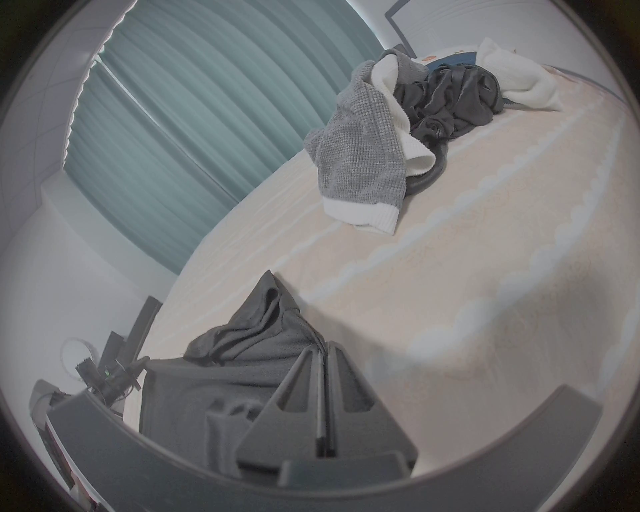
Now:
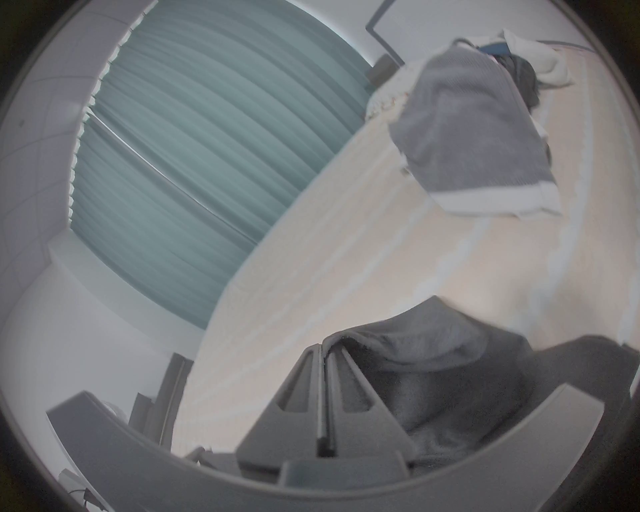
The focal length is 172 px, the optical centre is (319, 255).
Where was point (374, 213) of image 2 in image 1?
[297, 200]
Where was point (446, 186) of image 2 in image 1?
[324, 192]
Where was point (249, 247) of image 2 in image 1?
[232, 206]
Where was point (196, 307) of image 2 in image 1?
[176, 255]
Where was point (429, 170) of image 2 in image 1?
[319, 177]
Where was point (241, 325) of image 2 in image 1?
[201, 272]
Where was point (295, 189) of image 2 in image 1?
[282, 156]
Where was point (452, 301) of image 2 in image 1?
[285, 274]
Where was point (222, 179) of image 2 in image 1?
[215, 136]
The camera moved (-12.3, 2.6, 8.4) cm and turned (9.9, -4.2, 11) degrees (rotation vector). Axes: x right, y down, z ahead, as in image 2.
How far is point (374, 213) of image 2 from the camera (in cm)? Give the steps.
Same point in image 1: (297, 200)
Lens distortion: small
With the camera's turn undone = (297, 200) rotated by (-9.9, 4.2, -11) degrees = (303, 235)
Shift in x = 303 − 374 = -71 px
Pixels from centre = 303 − 319 = -16 px
Depth = (focal length × move right − pixels from centre × move ahead) ÷ shift = (172 × (-12.3) − (-16) × 8.4) ÷ (-71) = (-2115.6 − (-134.4)) ÷ (-71) = -1981.2 ÷ (-71) = 27.9 cm
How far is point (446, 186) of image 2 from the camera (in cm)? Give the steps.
Same point in image 1: (324, 192)
Lens distortion: too large to triangulate
Depth by eye ≈ 15.1 cm
